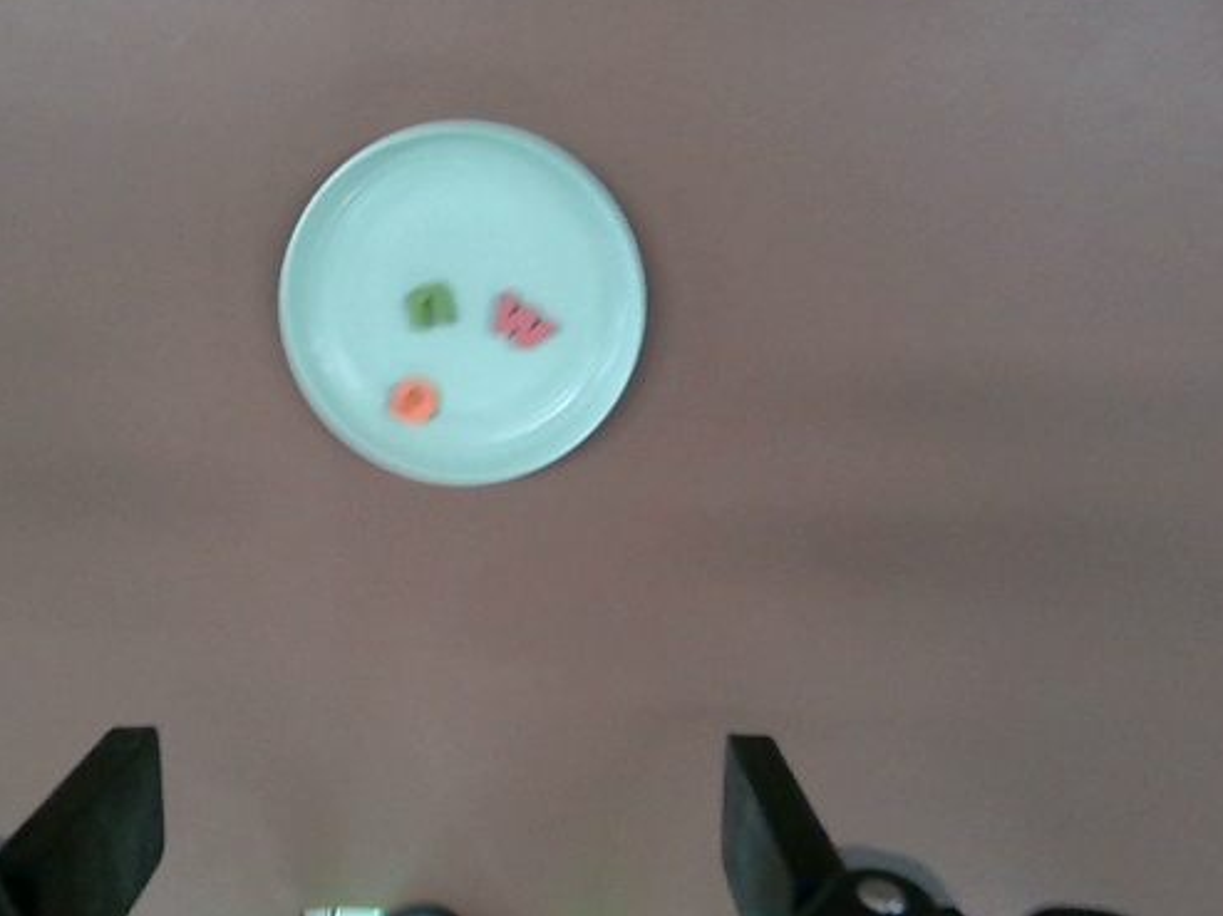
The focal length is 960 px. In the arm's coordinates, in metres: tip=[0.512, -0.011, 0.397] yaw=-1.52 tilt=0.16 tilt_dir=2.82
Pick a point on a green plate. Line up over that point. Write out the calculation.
Green plate: at (348, 207)
Spot straight below the gripper: (529, 329)
Error right in the image ≈ -0.098 m
Error up in the image ≈ 0.069 m
Image right, in the arm's axes = (cos(yaw), sin(yaw)) = (cos(-1.52), sin(-1.52)) = (0.051, -0.999)
Image up, in the arm's axes = (-sin(yaw), cos(yaw)) = (0.999, 0.051)
Move = error right × image right + error up × image up = -0.098 × (0.051, -0.999) + 0.069 × (0.999, 0.051) = (0.064, 0.101) m
Goal = tip + move = (0.512, -0.011) + (0.064, 0.101) = (0.576, 0.090) m
Distance to move = √(0.064² + 0.101²) = 0.120 m
Lined up before the move (within 0.02 m)? 0.120 ≥ 0.02, so no
